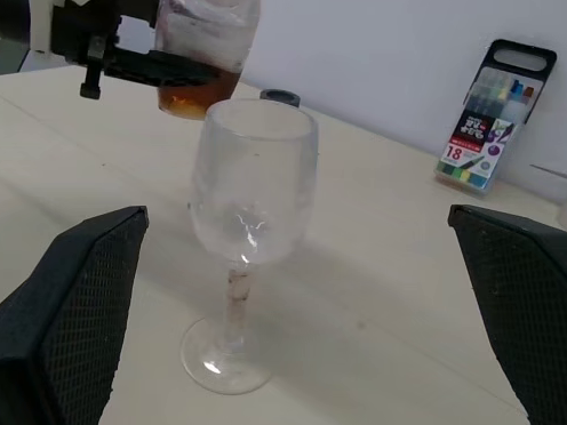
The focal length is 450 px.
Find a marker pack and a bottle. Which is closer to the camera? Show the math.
Marker pack: at (492, 117), depth: about 55.3 cm
Bottle: at (206, 23), depth: about 25.7 cm
Compare the depths: 25.7 < 55.3
Closer: bottle
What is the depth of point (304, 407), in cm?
27.5
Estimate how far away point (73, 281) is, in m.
0.066
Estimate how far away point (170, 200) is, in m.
0.451
